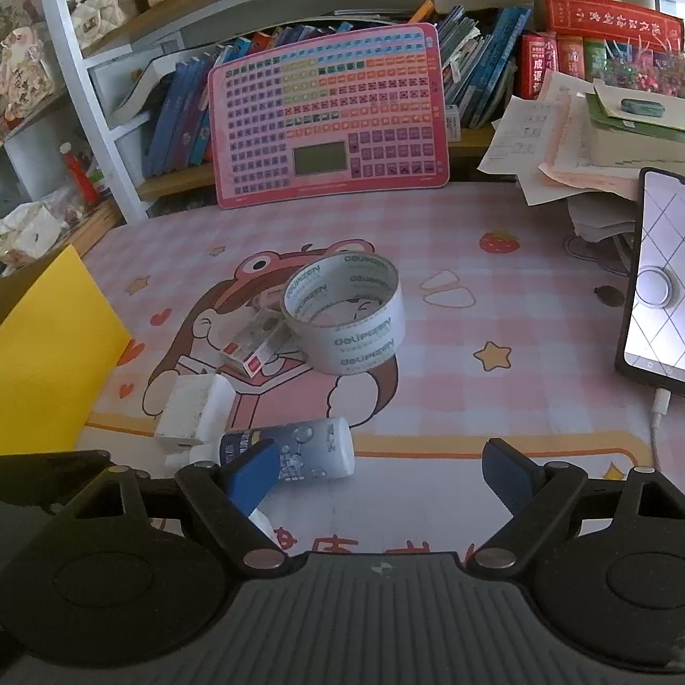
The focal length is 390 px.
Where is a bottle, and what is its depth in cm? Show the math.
Position in the image: (297, 448)
Opposite edges: (285, 423), (288, 482)
Size in the image = sqrt((288 - 285)**2 + (482 - 423)**2) = 59 px
Real size ~ 3.1 cm
Depth = focal length * real size / size in the image = 390 * 3.1 / 59 = 20.5 cm
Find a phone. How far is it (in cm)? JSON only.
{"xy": [677, 284], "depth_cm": 20.1}
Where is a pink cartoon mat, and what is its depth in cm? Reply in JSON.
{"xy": [497, 315], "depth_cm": 28.0}
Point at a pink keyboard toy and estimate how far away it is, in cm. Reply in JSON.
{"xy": [334, 110], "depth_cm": 41.6}
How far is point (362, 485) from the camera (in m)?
0.21
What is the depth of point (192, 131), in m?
0.52
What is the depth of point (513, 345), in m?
0.26
